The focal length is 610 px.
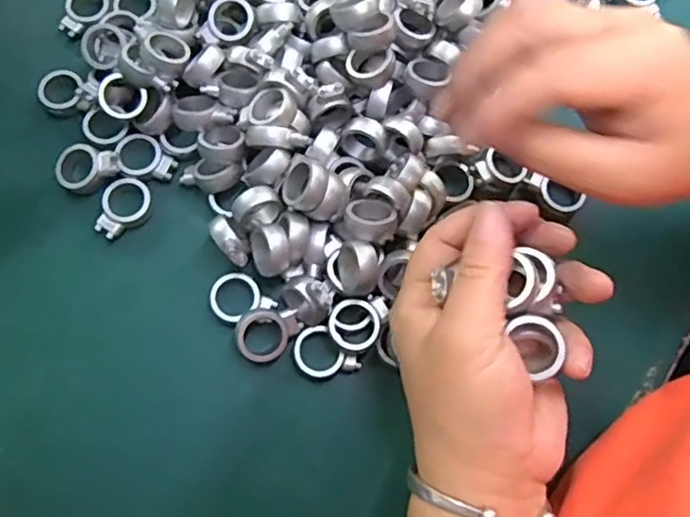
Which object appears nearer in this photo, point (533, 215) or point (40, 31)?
point (533, 215)

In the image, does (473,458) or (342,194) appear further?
(342,194)

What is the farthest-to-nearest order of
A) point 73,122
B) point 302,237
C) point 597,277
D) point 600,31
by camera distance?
point 73,122, point 302,237, point 597,277, point 600,31

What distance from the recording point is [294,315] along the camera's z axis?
31.6 cm

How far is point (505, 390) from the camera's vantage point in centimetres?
22.9

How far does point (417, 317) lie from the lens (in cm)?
25.8

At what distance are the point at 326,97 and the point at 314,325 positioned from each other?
12.0 centimetres

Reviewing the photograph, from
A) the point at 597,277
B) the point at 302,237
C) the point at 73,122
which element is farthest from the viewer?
the point at 73,122

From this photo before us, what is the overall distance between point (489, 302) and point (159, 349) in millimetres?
174

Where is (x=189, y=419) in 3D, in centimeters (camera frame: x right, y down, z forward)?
(-7.8, 8.0, 30.9)

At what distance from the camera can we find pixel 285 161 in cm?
31.7

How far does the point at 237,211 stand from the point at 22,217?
0.393 feet

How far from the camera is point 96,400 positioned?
30.6 centimetres

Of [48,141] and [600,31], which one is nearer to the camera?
[600,31]

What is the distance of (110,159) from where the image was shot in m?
0.325

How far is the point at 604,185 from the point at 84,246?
0.256m

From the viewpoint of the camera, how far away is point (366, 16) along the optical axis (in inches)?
12.59

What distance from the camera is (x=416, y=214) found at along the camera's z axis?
0.314 meters

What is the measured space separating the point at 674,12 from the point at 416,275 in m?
0.285

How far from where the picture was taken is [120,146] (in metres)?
0.332

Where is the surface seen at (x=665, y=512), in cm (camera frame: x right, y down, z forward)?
(11.1, 8.7, 22.4)

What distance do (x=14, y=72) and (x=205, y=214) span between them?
145mm

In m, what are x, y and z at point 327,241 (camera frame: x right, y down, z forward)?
(-0.009, -0.009, 0.316)
